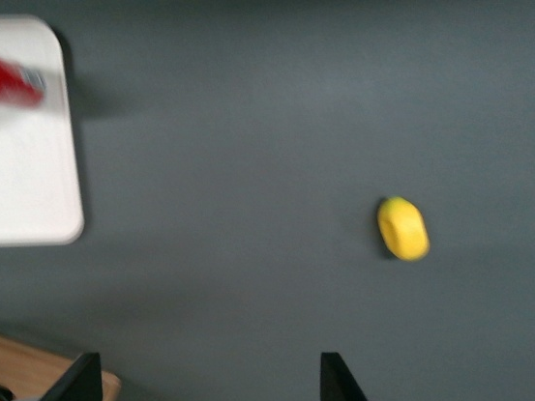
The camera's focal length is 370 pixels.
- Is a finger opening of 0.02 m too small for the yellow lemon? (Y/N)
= Y
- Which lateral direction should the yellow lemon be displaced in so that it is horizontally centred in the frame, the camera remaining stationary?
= left
